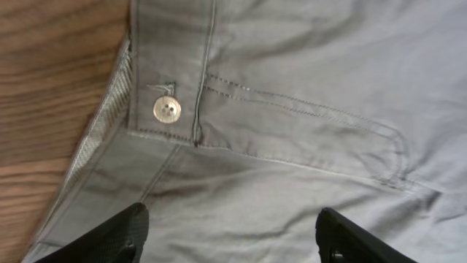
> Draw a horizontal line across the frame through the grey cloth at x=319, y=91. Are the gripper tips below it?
Yes.
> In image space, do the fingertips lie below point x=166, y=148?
Yes.
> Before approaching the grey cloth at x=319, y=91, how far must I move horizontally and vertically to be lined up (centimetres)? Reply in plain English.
The gripper is lined up with the grey cloth at x=319, y=91 once it moves 6.0 centimetres to the right and 2.5 centimetres up.
